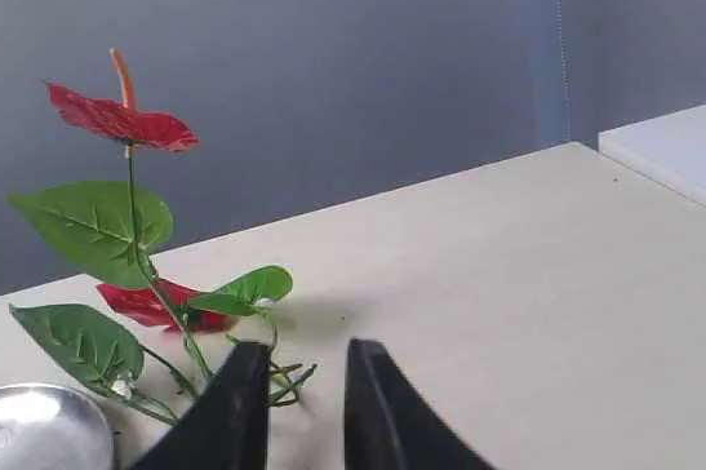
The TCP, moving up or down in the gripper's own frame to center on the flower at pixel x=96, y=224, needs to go 9 cm down.
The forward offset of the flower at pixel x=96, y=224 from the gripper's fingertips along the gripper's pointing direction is 31 cm.
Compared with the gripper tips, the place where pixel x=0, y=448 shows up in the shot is lower.
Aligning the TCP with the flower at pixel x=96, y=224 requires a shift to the left.
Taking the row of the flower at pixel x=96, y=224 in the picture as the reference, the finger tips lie below it.
